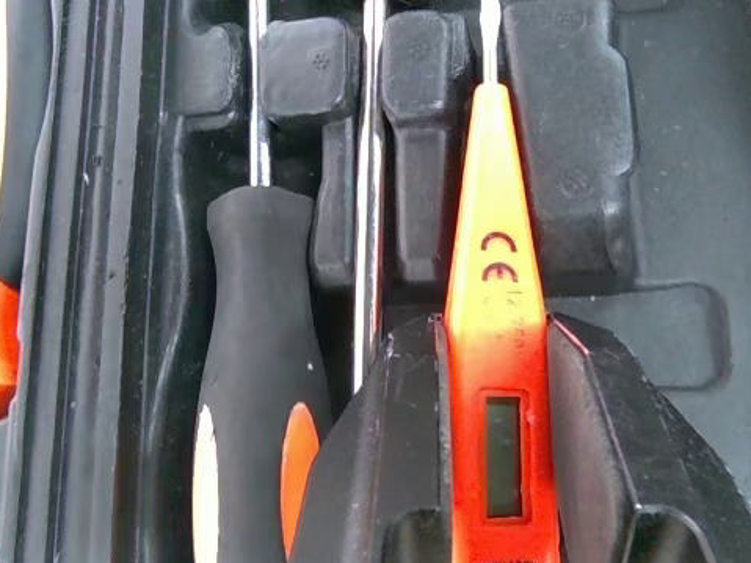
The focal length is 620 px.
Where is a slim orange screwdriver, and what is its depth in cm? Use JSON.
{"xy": [504, 535], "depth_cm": 8.7}
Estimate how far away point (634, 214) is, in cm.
11.7
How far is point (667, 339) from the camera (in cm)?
11.3
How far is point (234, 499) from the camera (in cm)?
9.7
